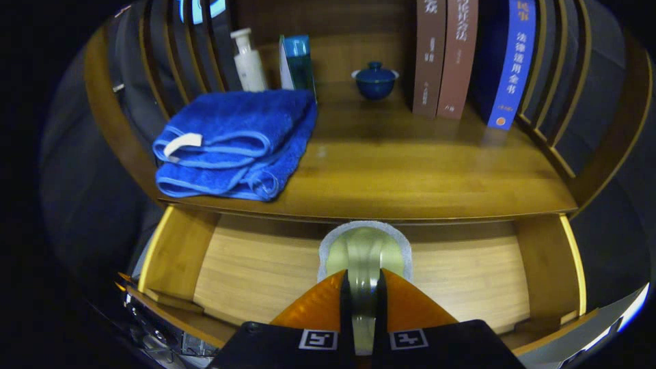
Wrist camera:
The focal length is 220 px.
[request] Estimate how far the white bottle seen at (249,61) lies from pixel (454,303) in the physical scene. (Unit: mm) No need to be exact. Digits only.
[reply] 490
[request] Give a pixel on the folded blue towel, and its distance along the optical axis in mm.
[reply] (234,143), 212 millimetres
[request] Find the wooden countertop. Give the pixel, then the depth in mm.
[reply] (402,180), 212 millimetres
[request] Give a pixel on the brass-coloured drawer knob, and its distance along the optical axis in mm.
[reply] Not found
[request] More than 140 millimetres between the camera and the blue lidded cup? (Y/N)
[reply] Y
